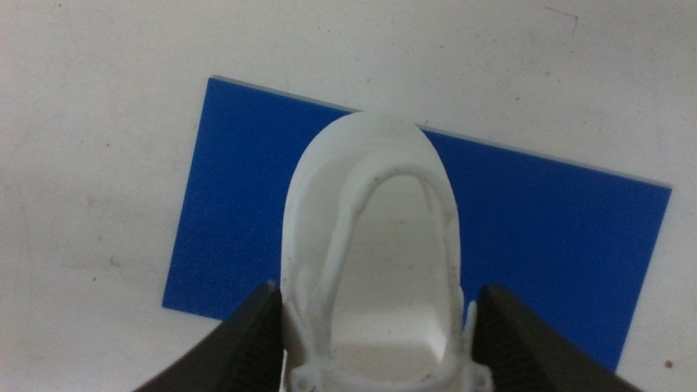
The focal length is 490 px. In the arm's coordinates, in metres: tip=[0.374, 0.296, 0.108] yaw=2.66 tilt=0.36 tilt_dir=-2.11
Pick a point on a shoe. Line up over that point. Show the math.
Shoe: at (376, 250)
Where the gripper would land: (366, 311)
Error right in the image ≈ 0.004 m
Error up in the image ≈ 0.017 m
Image right, in the arm's axes = (cos(yaw), sin(yaw)) = (cos(2.66), sin(2.66)) = (-0.886, 0.463)
Image up, in the arm's axes = (-sin(yaw), cos(yaw)) = (-0.463, -0.886)
Move = error right · image right + error up · image up = 0.004 · (-0.886, 0.463) + 0.017 · (-0.463, -0.886) = (-0.011, -0.013) m
Goal = tip + move = (0.374, 0.296) + (-0.011, -0.013) = (0.363, 0.283) m
Distance to move = √((-0.011)² + (-0.013)²) = 0.017 m
Lined up already (within 0.02 m)? 0.017 < 0.02, so yes
